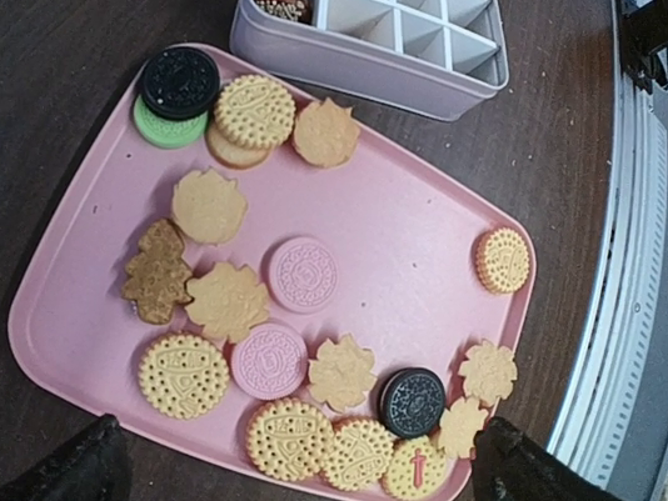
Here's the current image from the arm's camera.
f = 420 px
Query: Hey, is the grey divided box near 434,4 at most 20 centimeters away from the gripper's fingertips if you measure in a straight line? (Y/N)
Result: N
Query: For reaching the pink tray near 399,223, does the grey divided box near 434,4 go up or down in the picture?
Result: Down
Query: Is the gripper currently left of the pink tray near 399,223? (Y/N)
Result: Y
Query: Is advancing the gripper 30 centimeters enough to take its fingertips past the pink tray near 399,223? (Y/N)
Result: Y
